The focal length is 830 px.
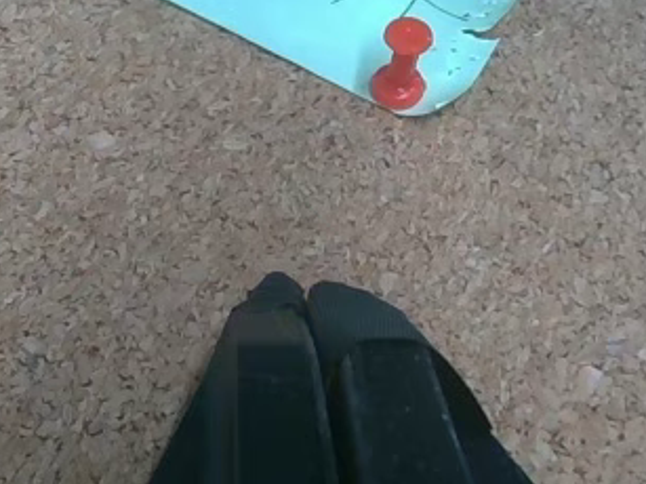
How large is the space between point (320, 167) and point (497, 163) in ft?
0.086

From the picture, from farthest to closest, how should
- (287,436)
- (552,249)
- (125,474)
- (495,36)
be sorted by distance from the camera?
(495,36) > (552,249) > (125,474) > (287,436)

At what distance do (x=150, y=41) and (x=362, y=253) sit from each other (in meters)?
0.048

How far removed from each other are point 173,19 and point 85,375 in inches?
2.40

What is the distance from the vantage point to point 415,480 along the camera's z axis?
6.4 cm

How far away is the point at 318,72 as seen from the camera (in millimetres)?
129

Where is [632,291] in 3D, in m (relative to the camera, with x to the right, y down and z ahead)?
(0.041, 0.007, 0.117)

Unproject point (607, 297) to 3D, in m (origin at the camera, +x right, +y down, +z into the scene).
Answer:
(0.038, 0.007, 0.115)

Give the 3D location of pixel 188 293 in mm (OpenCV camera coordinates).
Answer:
(-17, 7, 106)

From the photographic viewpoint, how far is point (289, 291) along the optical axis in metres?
0.104

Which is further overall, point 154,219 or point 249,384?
point 154,219

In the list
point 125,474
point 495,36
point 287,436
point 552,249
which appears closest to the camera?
point 287,436

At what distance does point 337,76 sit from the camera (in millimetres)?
129

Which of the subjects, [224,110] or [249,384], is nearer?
[249,384]

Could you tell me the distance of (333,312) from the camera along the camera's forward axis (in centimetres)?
9.1

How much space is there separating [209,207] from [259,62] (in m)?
0.028

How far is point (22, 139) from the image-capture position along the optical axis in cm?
11.4

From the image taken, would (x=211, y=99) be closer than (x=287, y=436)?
No

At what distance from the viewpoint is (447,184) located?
0.121 meters

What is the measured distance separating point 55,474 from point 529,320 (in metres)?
0.062

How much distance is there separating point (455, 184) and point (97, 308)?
53 millimetres

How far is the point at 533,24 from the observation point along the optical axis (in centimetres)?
14.2

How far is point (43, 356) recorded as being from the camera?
3.88 inches
